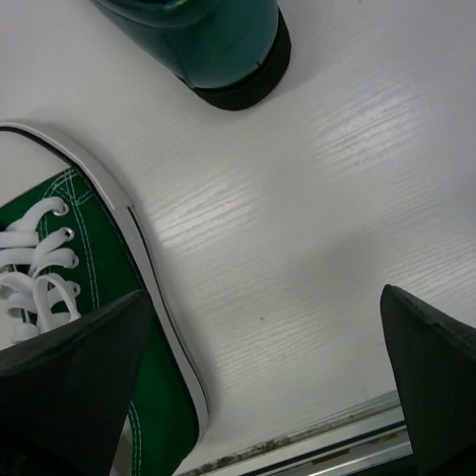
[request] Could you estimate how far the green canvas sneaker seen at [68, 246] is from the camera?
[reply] Depth: 24.8 centimeters.
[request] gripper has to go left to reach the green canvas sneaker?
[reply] Yes.
